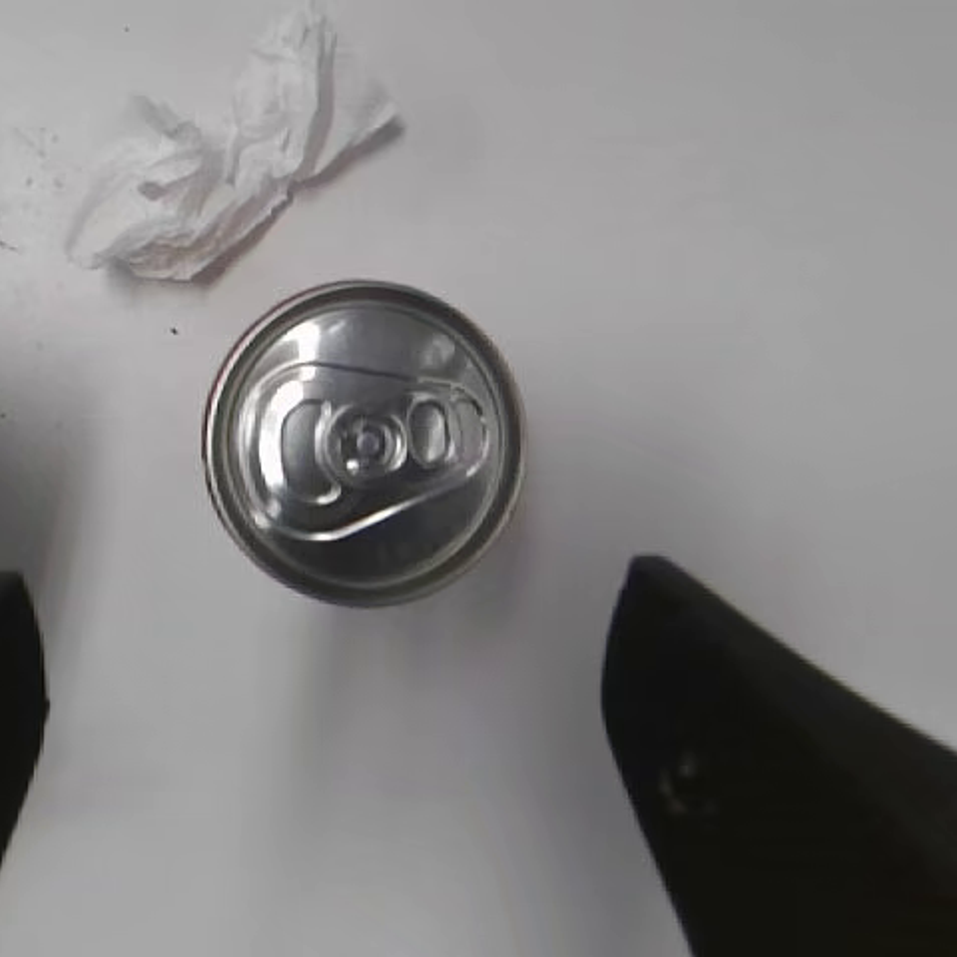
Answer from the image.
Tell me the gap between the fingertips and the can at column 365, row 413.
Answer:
0.050 m
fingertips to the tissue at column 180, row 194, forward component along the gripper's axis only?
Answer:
0.170 m
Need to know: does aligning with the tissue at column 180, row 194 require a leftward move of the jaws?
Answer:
yes
